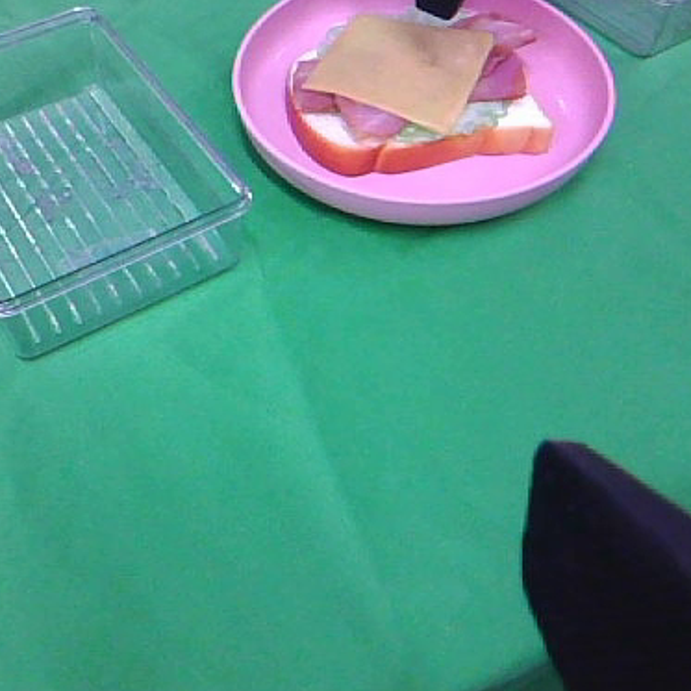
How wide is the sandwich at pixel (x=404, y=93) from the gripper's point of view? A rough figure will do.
13cm

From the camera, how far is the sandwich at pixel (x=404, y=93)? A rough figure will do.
50cm

